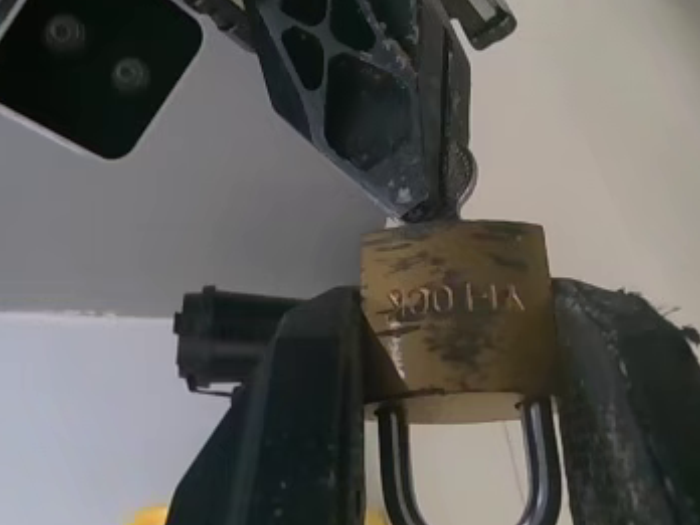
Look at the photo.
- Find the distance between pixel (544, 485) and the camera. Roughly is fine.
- about 4 inches
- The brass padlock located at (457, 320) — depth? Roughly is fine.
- about 4 inches
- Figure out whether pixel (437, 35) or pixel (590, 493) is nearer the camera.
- pixel (590, 493)
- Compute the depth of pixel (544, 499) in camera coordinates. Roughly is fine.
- about 4 inches
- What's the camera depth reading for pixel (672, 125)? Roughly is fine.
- about 10 inches
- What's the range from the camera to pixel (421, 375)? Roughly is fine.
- about 4 inches
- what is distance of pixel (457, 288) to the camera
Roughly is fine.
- about 4 inches
